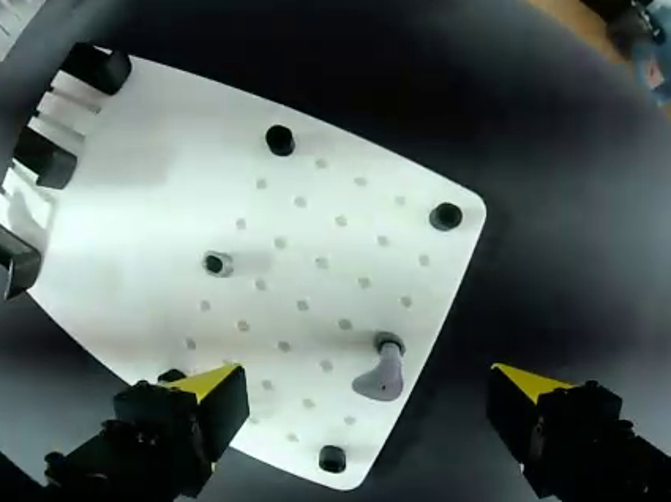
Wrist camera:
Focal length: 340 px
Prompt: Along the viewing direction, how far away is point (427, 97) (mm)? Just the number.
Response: 157

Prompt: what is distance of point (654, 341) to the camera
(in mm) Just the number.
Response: 146

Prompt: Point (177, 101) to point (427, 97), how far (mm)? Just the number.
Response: 131

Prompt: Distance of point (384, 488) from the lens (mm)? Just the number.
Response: 139

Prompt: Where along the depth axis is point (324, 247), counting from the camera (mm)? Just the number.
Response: 144

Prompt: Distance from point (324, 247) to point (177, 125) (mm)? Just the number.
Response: 98

